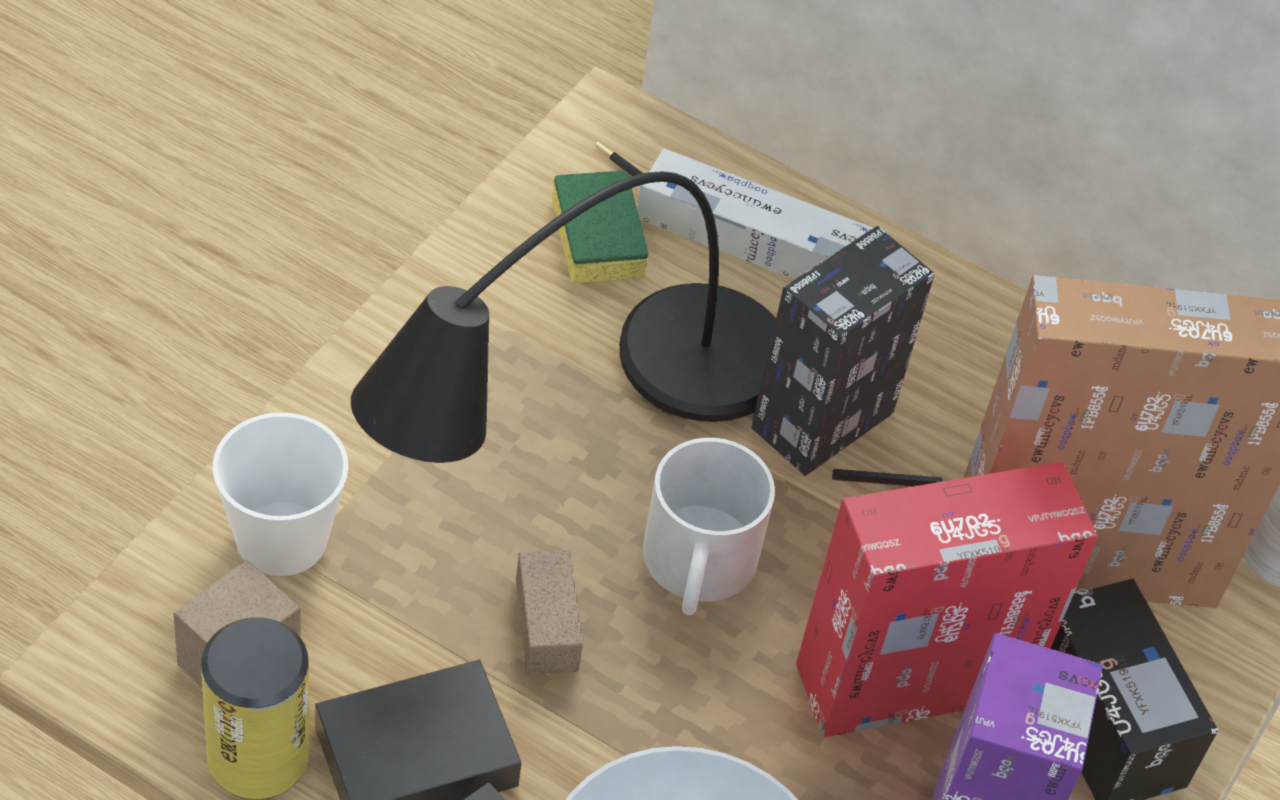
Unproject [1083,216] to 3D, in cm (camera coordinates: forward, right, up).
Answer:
(204.9, 36.4, 15.1)

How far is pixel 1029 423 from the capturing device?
64.44 inches

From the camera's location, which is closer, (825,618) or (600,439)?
(825,618)

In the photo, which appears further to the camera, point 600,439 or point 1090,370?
point 600,439

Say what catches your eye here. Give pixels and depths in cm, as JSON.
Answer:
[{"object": "mug", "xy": [712, 502], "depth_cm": 179.4}]

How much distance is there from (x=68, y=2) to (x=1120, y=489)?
2119mm

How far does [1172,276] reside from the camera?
203.8 centimetres

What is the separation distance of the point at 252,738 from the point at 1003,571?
48.4cm

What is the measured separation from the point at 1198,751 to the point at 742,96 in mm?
775

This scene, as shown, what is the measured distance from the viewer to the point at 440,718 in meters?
1.635

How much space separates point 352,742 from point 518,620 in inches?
6.51

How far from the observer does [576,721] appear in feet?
5.516

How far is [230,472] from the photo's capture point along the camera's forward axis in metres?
1.708

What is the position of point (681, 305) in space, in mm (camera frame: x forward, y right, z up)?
(1898, 32, 72)

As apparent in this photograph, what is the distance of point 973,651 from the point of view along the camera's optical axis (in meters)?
1.654

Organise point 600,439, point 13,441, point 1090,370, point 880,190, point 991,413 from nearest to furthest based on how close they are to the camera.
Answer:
point 1090,370
point 991,413
point 600,439
point 880,190
point 13,441

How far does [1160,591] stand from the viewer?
5.842ft

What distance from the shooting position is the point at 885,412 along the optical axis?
186.3 centimetres
